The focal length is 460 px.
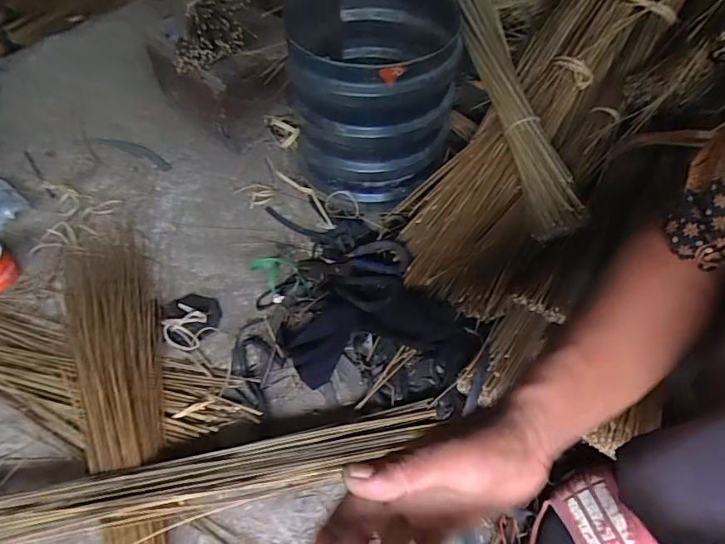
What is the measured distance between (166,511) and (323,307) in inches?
12.55

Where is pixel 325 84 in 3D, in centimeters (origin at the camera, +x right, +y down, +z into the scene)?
(-4.8, -24.4, 60.3)

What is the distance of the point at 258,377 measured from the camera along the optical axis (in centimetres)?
65.0

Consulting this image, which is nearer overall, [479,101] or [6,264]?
[6,264]

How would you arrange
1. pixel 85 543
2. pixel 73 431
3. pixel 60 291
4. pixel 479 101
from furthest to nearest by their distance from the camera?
pixel 479 101
pixel 60 291
pixel 73 431
pixel 85 543

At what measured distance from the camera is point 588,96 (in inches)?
28.02

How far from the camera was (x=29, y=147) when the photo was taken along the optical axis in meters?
0.923

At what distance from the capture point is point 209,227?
0.799m

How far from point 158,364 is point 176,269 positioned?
0.172m

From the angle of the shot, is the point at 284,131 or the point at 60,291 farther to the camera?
the point at 284,131

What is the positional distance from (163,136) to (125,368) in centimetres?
51.0

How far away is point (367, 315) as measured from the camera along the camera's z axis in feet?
2.159

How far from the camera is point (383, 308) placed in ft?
2.138

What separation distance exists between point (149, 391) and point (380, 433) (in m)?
0.310

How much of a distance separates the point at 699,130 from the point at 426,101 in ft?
1.111

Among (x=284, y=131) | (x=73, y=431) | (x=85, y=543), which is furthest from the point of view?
(x=284, y=131)

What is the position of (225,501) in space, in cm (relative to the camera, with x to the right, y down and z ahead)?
(-15.4, 25.8, 52.2)

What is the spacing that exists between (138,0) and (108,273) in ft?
2.888

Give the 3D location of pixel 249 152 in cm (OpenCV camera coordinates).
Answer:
(-22.0, -23.2, 89.9)

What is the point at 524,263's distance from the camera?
630 mm

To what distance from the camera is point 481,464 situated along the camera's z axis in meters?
0.269

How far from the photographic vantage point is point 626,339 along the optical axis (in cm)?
33.6

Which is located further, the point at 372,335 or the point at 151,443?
the point at 372,335
